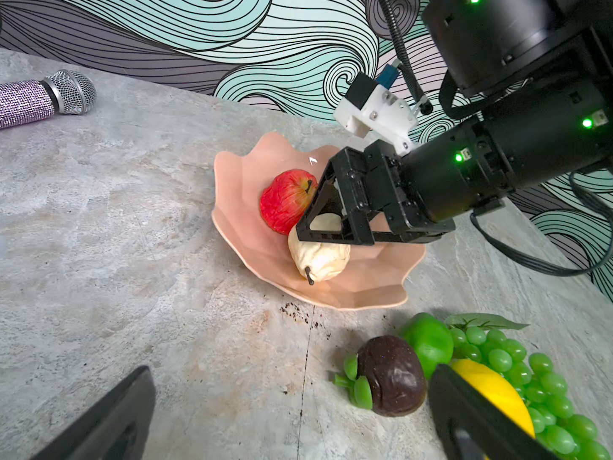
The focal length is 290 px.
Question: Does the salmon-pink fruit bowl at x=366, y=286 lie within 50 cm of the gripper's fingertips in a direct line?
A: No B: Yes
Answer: B

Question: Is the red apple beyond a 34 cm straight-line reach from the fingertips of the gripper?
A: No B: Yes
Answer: A

